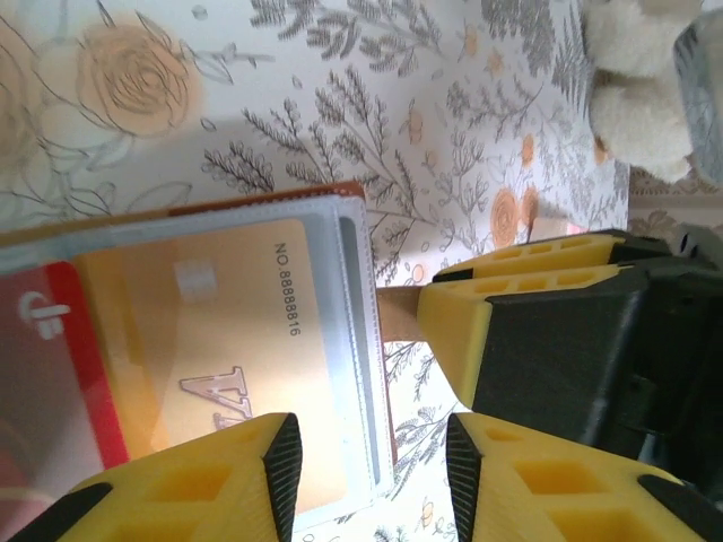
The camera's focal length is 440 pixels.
### In terms of distance from the camera, by what margin does the surface at x=238, y=131 exceed the surface at x=262, y=459? No need to be exact.
The gap is 6 cm.

### What's farther from the viewpoint: the surface at x=647, y=97 or the surface at x=114, y=200?
Farther: the surface at x=647, y=97

### The surface at x=238, y=131 from the surface at x=358, y=233, distance? No need to be exact.
approx 5 cm

### The surface at x=462, y=440 — depth? No need to be exact.
Depth: 8 cm.

